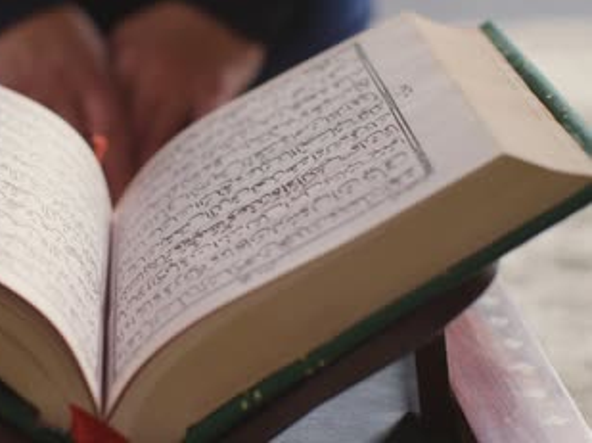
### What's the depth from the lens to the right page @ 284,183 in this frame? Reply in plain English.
From the viewpoint of this photo, the right page @ 284,183 is 74.0 centimeters away.

